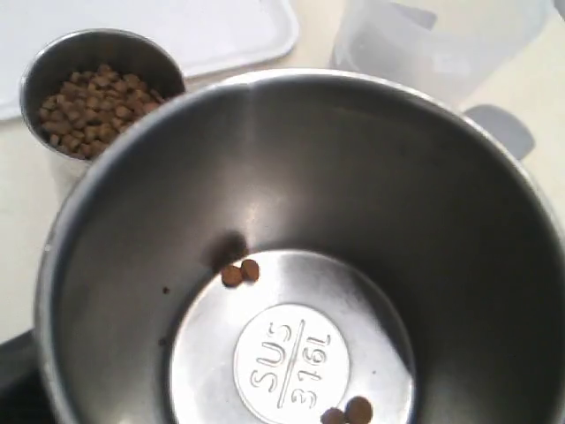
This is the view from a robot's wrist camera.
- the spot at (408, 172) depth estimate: 0.100 meters
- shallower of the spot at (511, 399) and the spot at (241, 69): the spot at (511, 399)
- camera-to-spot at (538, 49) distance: 0.426 meters
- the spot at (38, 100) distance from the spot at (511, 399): 0.252 meters
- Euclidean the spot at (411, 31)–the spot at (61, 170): 0.236 meters
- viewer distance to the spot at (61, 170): 0.293 meters
